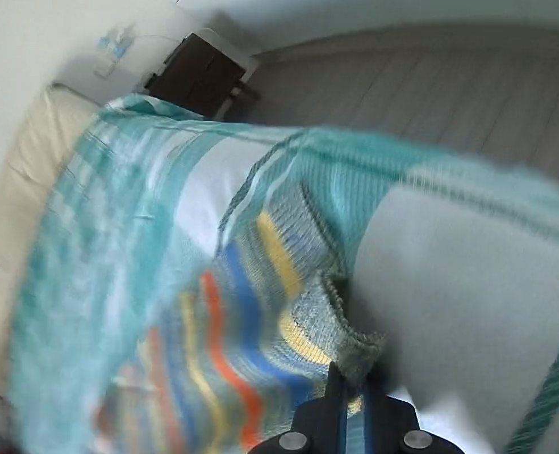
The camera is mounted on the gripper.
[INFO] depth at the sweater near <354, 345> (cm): 9.8
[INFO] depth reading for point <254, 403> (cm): 13.6
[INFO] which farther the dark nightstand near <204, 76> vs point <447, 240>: dark nightstand near <204, 76>
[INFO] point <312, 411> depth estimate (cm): 8.3
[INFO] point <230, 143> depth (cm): 22.7
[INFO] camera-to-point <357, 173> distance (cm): 13.3
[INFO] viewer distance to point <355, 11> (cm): 95.8
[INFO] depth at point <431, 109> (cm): 77.0
